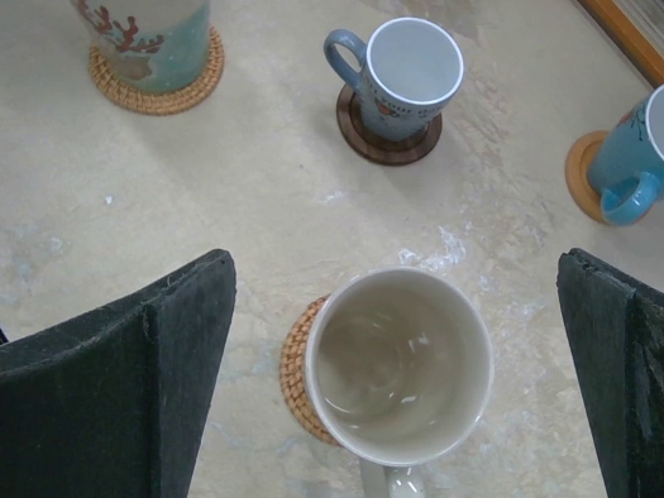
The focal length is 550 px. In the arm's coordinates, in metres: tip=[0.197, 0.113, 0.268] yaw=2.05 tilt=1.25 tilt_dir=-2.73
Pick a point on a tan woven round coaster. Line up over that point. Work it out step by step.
Tan woven round coaster: at (290, 362)
Spot straight below the gripper: (322, 347)
Offset right in the picture: about -0.021 m
Offset up in the picture: about -0.010 m
Picture right, in the arm's axes = (cos(yaw), sin(yaw)) = (cos(2.05), sin(2.05)) = (-0.461, 0.887)
Picture up, in the arm's axes = (-sin(yaw), cos(yaw)) = (-0.887, -0.461)
Move = offset right * picture right + offset up * picture up = -0.021 * (-0.461, 0.887) + (-0.010) * (-0.887, -0.461) = (0.019, -0.014) m
Target = tip + move = (0.197, 0.113) + (0.019, -0.014) = (0.216, 0.099) m
Distance to move = sqrt(0.019^2 + (-0.014)^2) = 0.024 m
Lined up before moving (within 0.02 m)? 0.024 >= 0.02, so no
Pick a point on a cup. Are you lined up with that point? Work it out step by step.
Cup: at (397, 359)
Spot straight below the gripper: (322, 347)
Offset right in the picture: about 0.053 m
Offset up in the picture: about -0.007 m
Picture right, in the arm's axes = (cos(yaw), sin(yaw)) = (cos(2.05), sin(2.05)) = (-0.461, 0.887)
Picture up, in the arm's axes = (-sin(yaw), cos(yaw)) = (-0.887, -0.461)
Move = offset right * picture right + offset up * picture up = 0.053 * (-0.461, 0.887) + (-0.007) * (-0.887, -0.461) = (-0.018, 0.050) m
Target = tip + move = (0.197, 0.113) + (-0.018, 0.050) = (0.179, 0.163) m
Distance to move = sqrt((-0.018)^2 + 0.050^2) = 0.053 m
Lined up (within 0.02 m)? 0.053 >= 0.02, so no
